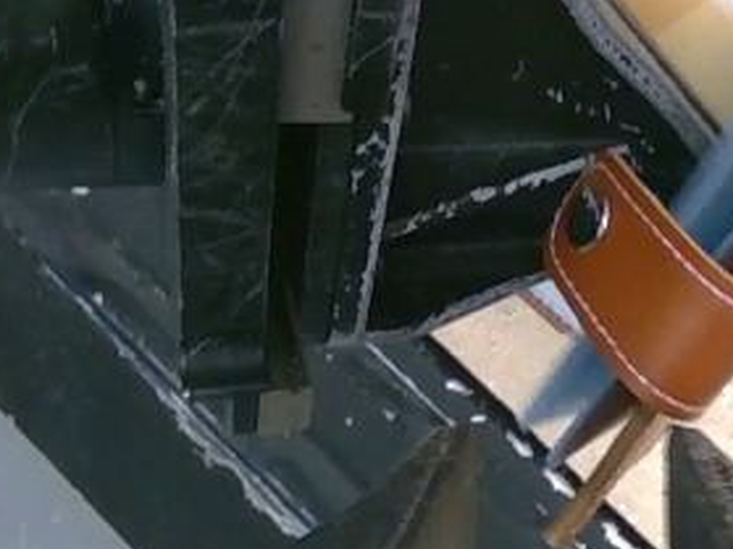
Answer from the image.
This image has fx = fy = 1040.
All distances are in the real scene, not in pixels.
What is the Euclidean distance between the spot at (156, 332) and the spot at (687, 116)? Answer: 179 mm
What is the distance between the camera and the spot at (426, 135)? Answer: 142 mm
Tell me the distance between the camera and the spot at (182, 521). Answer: 298 mm
